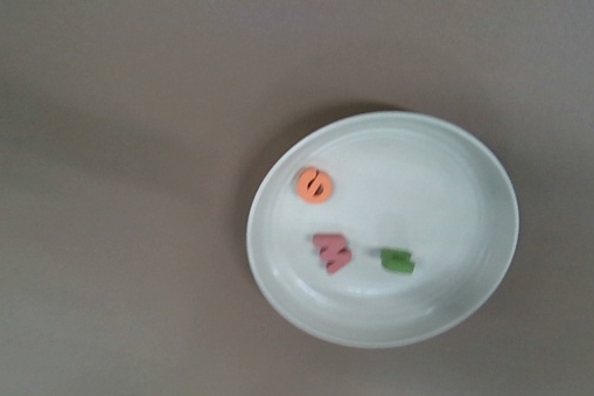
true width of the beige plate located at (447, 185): 19.6 cm
